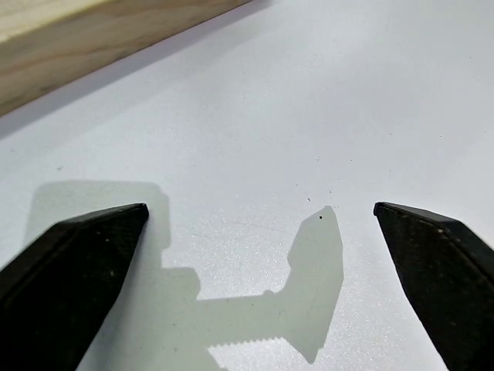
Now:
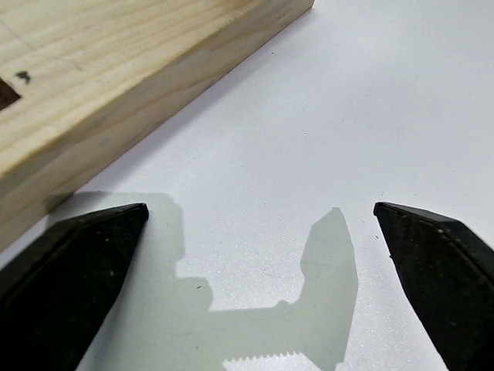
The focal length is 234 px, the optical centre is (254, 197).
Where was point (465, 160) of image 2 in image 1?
[398, 137]
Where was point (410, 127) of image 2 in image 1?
[347, 106]
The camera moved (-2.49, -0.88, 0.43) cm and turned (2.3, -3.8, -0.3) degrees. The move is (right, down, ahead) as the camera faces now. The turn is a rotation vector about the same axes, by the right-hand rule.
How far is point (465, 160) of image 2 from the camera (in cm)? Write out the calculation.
Match in image 1: (398, 137)
Lens distortion: small
Corrected for the turn = (398, 137) rotated by (-2.3, 3.8, 0.3) degrees = (419, 145)
Parallax in x = 419 - 465 = -46 px
Pixels from centre = 419 - 254 = 165 px
Depth = (focal length · move right - pixels from centre · move ahead) / parallax = (234 · (-2.49) - 165 · 0.43) / (-46) = (-582.66 - 70.95) / (-46) = -653.61 / (-46) = 14.2 cm
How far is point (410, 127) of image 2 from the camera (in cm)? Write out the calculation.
Match in image 1: (347, 106)
Lens distortion: small
Corrected for the turn = (347, 106) rotated by (-2.3, 3.8, 0.3) degrees = (364, 115)
Parallax in x = 364 - 410 = -46 px
Pixels from centre = 364 - 254 = 110 px
Depth = (focal length · move right - pixels from centre · move ahead) / parallax = (234 · (-2.49) - 110 · 0.43) / (-46) = (-582.66 - 47.3) / (-46) = -629.96 / (-46) = 13.7 cm
